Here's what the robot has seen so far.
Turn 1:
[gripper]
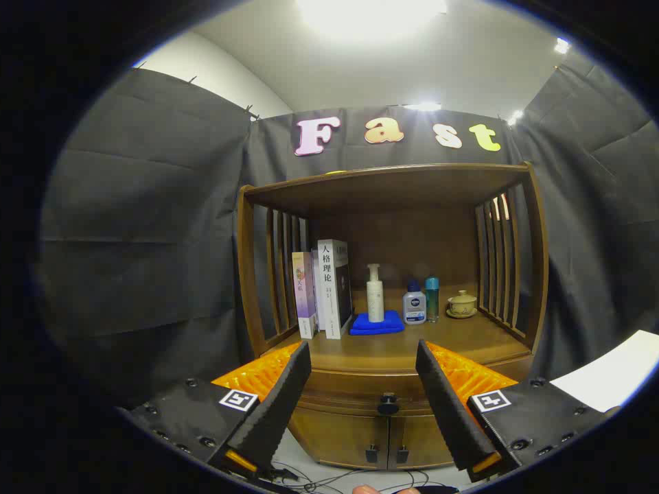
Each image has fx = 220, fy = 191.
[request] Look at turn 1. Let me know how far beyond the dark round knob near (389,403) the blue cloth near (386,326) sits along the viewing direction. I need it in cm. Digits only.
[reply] 21.7
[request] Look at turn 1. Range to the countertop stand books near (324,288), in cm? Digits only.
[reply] 52.1
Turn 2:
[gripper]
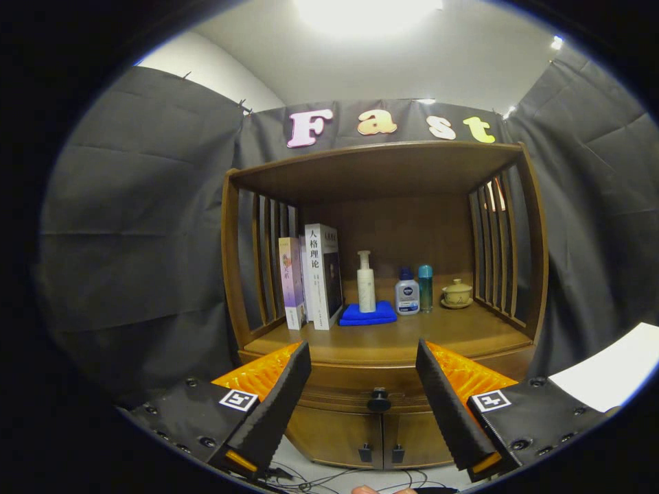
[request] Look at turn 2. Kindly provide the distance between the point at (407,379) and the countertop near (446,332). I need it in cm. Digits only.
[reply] 15.0
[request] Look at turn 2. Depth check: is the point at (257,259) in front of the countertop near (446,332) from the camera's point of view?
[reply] No.
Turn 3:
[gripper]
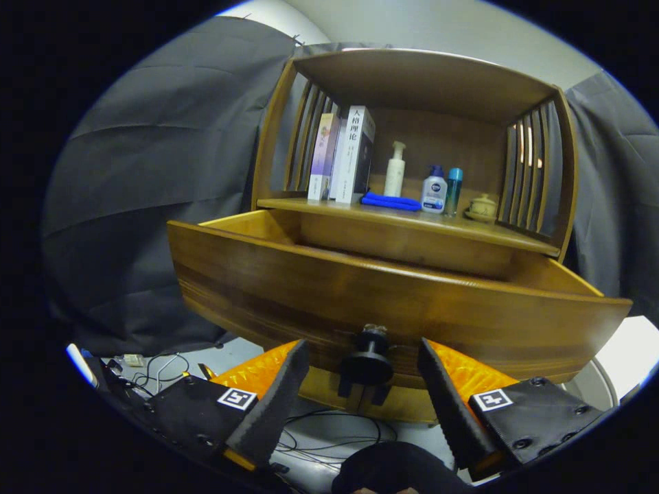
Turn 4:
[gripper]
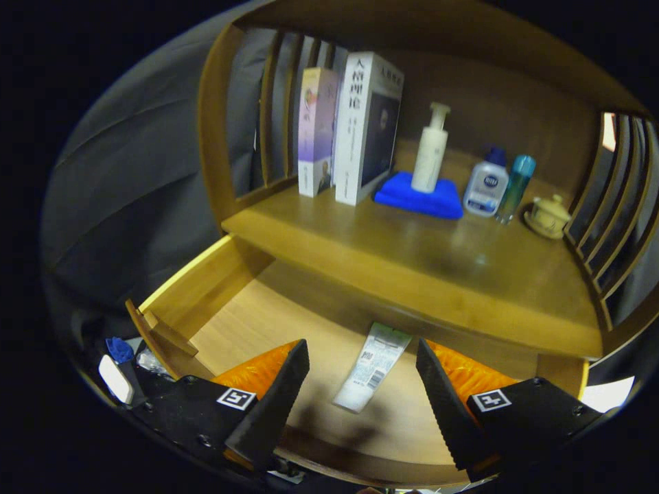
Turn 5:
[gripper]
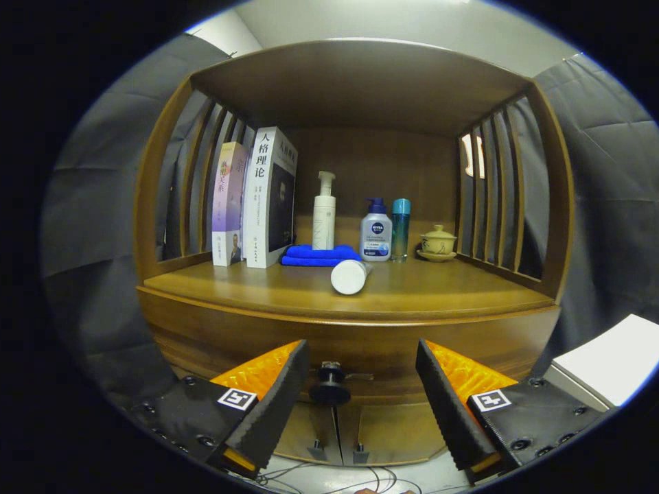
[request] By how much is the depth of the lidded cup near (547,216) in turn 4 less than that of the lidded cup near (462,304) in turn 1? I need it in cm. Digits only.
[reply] 25.6
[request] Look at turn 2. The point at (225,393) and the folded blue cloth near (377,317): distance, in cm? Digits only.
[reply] 47.2
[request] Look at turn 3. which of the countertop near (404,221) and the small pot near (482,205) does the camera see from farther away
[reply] small pot
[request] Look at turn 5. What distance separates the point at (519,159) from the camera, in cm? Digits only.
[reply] 24.1
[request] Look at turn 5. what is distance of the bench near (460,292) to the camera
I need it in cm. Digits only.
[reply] 22.9
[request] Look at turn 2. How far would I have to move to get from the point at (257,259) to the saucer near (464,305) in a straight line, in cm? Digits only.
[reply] 52.9
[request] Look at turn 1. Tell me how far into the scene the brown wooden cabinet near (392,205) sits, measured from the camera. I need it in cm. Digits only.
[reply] 58.8
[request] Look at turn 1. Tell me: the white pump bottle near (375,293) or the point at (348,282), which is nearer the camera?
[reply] white pump bottle near (375,293)
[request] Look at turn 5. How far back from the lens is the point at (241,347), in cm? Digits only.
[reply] 18.8
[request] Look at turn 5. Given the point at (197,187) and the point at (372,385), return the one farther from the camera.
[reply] point at (197,187)
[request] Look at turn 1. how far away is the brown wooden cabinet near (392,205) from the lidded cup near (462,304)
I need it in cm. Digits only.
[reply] 36.7
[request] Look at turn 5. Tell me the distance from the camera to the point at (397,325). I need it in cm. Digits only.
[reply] 16.7
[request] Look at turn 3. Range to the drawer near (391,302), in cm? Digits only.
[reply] 13.7
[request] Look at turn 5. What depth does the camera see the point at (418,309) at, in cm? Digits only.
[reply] 18.2
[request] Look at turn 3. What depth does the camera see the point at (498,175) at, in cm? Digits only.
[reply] 49.8
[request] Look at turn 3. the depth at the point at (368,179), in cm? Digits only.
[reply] 61.2
